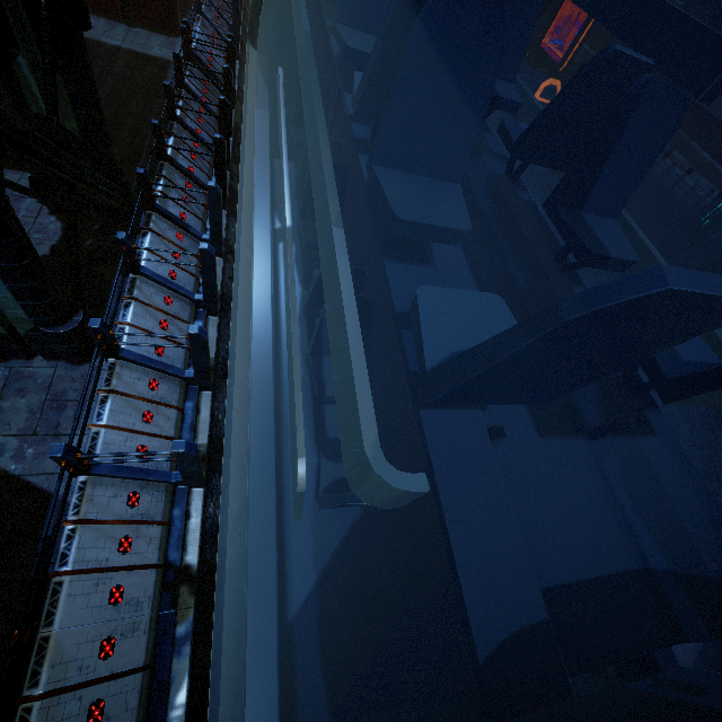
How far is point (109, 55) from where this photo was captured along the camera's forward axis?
8008 millimetres

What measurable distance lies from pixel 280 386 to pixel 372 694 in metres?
2.41

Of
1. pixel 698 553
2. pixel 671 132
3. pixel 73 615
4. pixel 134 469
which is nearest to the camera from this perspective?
pixel 698 553

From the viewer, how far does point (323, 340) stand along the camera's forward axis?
321 centimetres

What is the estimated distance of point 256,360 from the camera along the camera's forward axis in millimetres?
2689

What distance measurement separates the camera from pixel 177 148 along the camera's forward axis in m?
5.48

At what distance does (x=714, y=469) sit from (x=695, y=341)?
824 centimetres

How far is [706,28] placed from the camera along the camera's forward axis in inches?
83.2

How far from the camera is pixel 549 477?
1.73 metres

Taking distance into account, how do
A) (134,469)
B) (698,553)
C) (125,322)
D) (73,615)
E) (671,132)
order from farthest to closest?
(125,322) → (134,469) → (73,615) → (671,132) → (698,553)

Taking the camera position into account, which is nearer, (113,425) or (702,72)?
(702,72)

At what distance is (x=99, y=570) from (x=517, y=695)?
3262 millimetres

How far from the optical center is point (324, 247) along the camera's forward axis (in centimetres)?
165

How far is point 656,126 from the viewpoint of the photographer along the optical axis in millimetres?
2004

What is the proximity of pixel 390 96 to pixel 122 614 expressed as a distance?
411 centimetres

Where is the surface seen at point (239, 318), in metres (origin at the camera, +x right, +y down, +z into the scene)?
(-2.00, -0.70, 5.96)

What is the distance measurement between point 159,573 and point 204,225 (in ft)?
15.9

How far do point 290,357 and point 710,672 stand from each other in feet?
10.7

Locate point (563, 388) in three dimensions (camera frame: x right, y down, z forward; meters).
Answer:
(0.68, 0.09, 1.22)

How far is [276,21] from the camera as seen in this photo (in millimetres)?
5172

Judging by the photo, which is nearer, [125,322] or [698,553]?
[698,553]

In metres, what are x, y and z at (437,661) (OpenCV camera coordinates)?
(0.56, 2.21, 2.66)

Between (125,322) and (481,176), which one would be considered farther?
(125,322)
